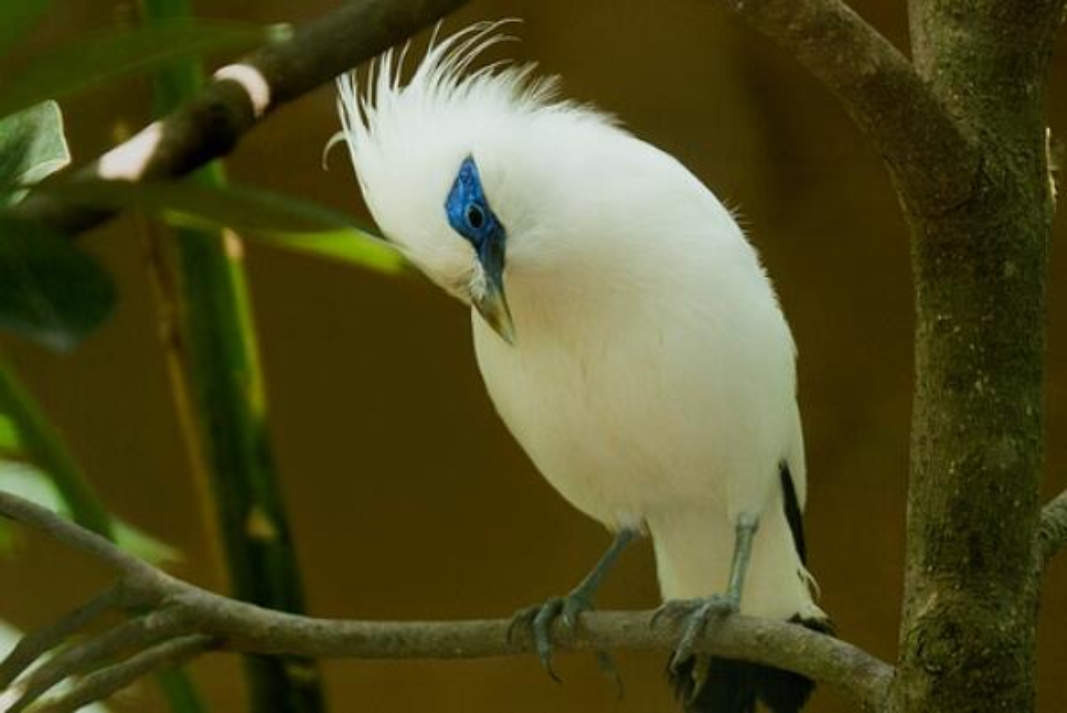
quick check: the spot at (955, 502) or the green leaf near (246, 217) closer to cam? Answer in a sentence. The green leaf near (246, 217) is the nearer one.
What depth would a depth sensor at the camera report for the spot at (989, 482), in inches? Answer in a sentence. Its depth is about 43.0 in.
For this image, determine the depth of the spot at (918, 537). Use inches. Tell me briefly. Somewhere near 43.7 in.
What's the depth to the spot at (1023, 367), in inches? Answer in a sentence. The spot at (1023, 367) sits about 43.2 in away.
How far is it from the green leaf near (246, 217) over to the spot at (1023, 367), in inches? Tell me briefly. About 17.3 in, straight-line.
